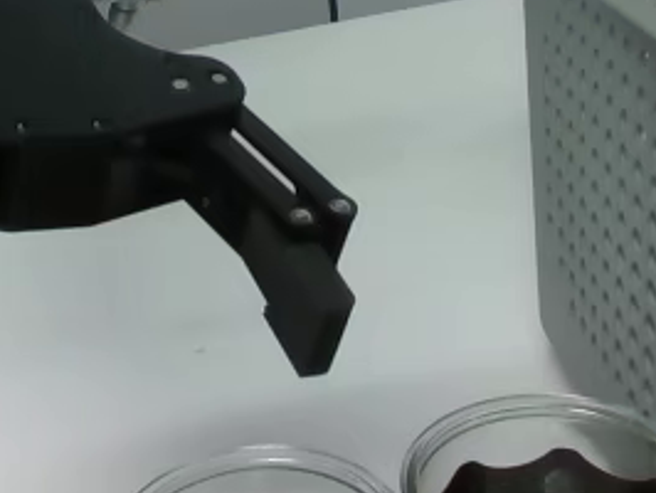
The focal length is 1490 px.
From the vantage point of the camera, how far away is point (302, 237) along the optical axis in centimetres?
30.8

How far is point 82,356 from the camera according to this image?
538 millimetres

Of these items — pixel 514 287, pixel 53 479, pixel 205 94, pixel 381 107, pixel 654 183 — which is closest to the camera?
pixel 205 94

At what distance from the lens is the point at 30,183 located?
11.86 inches

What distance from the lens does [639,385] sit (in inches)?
16.62

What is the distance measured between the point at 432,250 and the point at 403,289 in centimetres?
3.1

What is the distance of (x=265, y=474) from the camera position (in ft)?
1.328

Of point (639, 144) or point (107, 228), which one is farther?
point (107, 228)

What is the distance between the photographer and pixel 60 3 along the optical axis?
336 millimetres

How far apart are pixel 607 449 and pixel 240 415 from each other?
132 millimetres

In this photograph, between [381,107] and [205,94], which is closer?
[205,94]

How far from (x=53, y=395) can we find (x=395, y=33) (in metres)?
0.344

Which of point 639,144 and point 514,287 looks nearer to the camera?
point 639,144

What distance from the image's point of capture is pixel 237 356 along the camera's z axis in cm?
53.0

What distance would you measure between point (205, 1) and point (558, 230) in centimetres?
48.2

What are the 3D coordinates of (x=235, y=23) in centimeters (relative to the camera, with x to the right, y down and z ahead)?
(-5.7, -13.8, 91.7)

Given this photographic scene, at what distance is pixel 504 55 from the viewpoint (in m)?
0.751

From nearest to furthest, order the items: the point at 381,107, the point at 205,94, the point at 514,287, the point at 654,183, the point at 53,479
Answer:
the point at 205,94, the point at 654,183, the point at 53,479, the point at 514,287, the point at 381,107

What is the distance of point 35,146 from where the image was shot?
0.972 ft

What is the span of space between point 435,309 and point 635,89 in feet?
0.595

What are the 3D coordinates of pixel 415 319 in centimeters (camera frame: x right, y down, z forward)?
(3.1, 2.6, 54.2)

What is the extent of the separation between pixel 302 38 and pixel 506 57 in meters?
0.113

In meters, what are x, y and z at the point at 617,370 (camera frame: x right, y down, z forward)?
(0.082, 0.035, 0.438)
